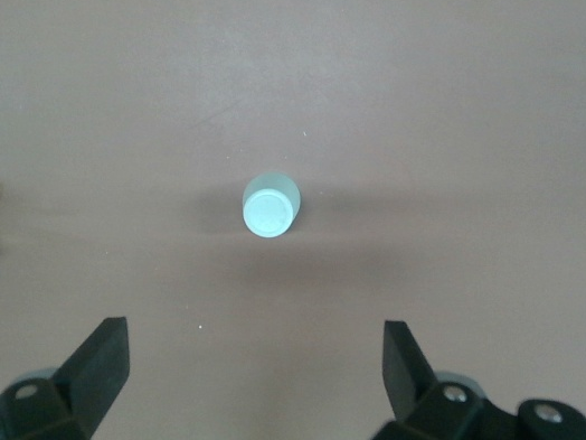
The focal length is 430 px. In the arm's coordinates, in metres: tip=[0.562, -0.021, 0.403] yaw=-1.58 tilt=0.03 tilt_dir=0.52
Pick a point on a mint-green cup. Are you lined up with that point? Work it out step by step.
Mint-green cup: pixel (272, 198)
Where the gripper would land: (281, 201)
Error right in the picture ≈ -0.010 m
Error up in the picture ≈ 0.003 m
Picture right, in the arm's axes = (cos(yaw), sin(yaw)) = (cos(-1.58), sin(-1.58)) = (-0.009, -1.000)
Picture up, in the arm's axes = (-sin(yaw), cos(yaw)) = (1.000, -0.009)
Move = error right × picture right + error up × picture up = -0.010 × (-0.009, -1.000) + 0.003 × (1.000, -0.009) = (0.003, 0.010) m
New position = tip + move = (0.562, -0.021) + (0.003, 0.010) = (0.565, -0.011) m
Distance to move = √(0.003² + 0.010²) = 0.010 m
Lined up (within 0.02 m)? 0.010 < 0.02, so yes
